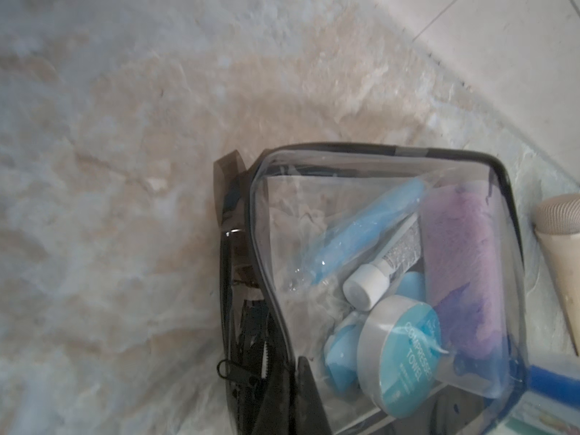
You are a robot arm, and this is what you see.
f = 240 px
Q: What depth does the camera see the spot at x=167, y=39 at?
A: 123 millimeters
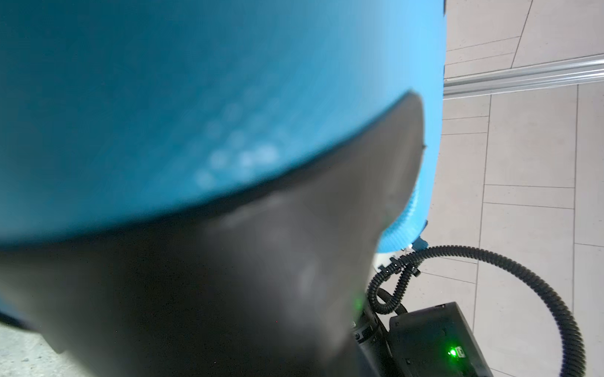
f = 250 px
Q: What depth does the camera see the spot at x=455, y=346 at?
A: 214 millimeters
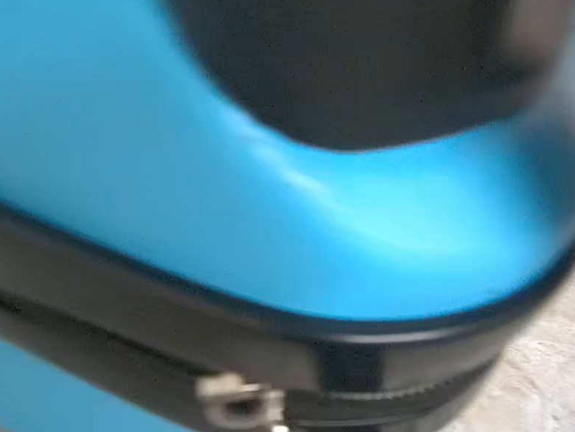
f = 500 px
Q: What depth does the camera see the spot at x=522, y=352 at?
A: 266 millimeters
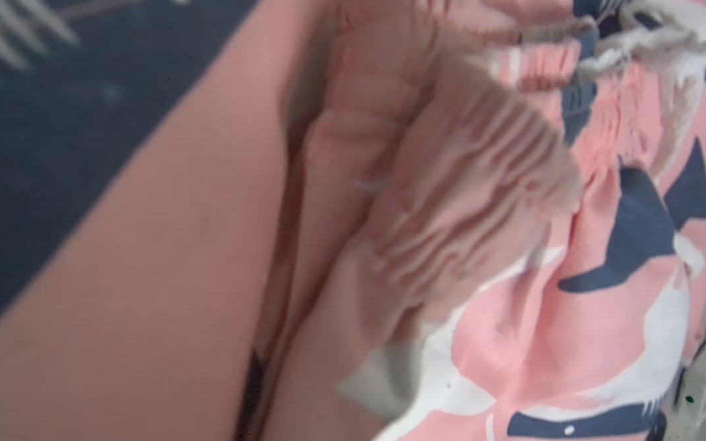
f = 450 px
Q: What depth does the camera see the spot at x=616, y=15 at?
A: 169 millimeters
